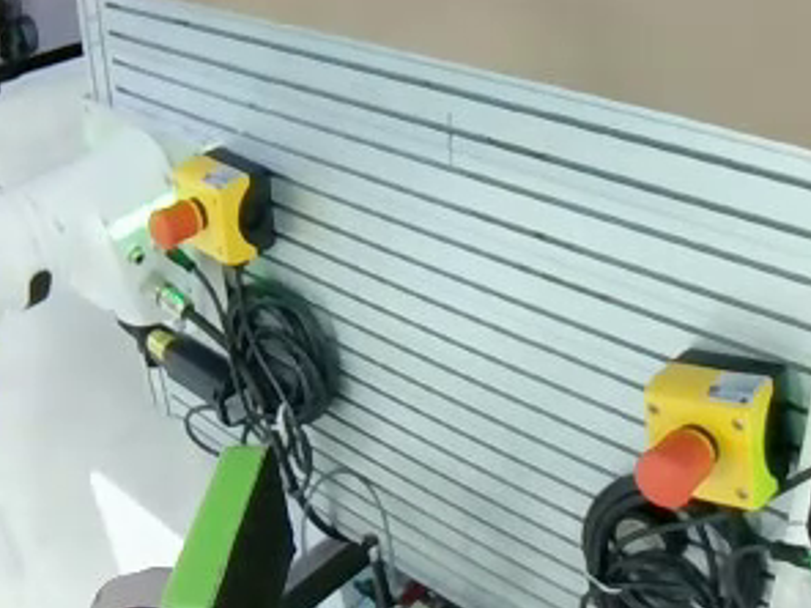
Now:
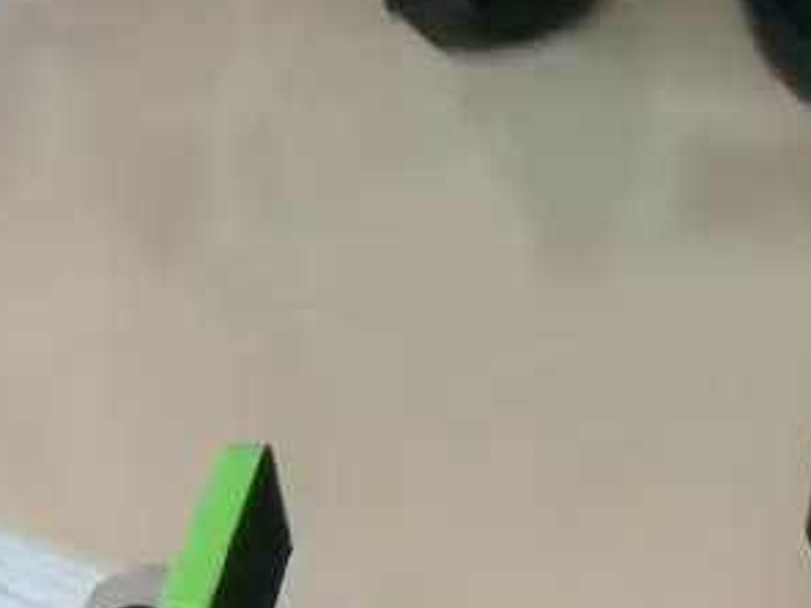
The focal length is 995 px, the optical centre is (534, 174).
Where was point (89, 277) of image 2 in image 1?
out of view
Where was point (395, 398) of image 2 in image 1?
out of view
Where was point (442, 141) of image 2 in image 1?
out of view
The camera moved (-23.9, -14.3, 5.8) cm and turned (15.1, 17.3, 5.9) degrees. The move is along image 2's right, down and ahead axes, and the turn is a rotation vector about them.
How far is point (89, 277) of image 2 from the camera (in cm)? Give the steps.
In image 1: out of view, so can't triangulate
Estimated depth ≈ 45.1 cm
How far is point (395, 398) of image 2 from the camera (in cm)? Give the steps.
In image 1: out of view, so can't triangulate
Estimated depth ≈ 40.6 cm
